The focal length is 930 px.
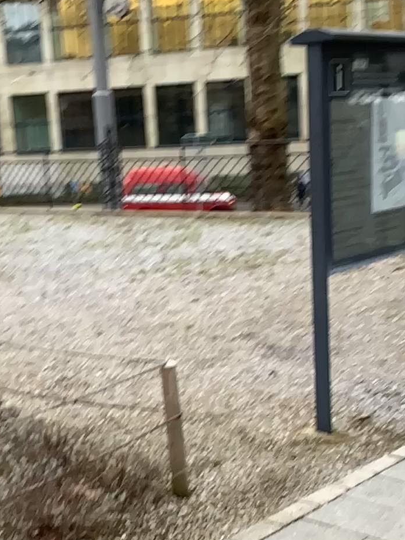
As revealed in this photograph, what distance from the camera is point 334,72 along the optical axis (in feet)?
15.9

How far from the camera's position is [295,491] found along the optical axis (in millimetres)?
3924

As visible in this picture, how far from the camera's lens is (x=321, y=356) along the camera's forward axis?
4652 mm

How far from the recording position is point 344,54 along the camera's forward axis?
4821 millimetres

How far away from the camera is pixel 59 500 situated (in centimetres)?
352

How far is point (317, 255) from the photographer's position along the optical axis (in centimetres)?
468

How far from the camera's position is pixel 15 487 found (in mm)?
3530

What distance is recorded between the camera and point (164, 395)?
13.2 ft
